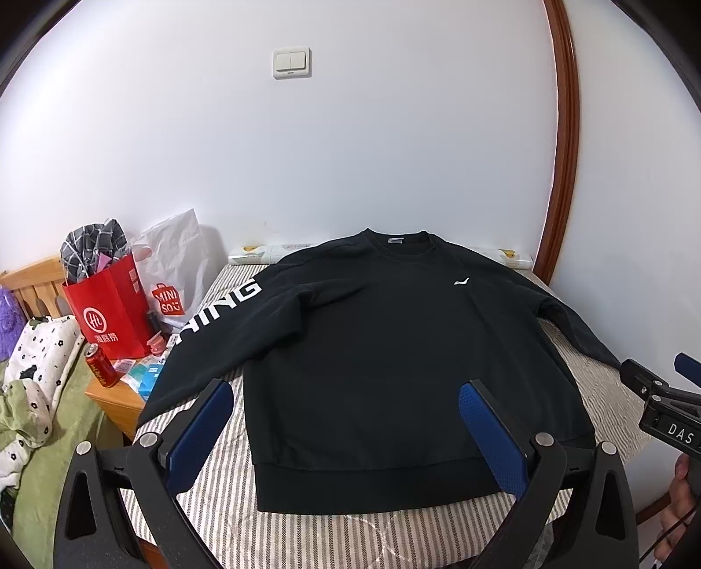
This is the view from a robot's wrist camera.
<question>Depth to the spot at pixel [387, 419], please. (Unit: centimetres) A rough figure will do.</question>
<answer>28 centimetres</answer>
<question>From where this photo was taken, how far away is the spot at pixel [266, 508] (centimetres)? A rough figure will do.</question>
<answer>18 centimetres</answer>
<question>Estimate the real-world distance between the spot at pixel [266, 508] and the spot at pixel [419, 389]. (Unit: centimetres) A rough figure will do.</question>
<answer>23 centimetres</answer>
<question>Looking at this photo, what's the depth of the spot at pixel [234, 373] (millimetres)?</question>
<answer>347 millimetres</answer>
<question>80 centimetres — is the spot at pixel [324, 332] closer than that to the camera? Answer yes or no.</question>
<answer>yes</answer>
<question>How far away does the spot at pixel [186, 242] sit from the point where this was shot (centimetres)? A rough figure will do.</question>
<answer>56 centimetres</answer>
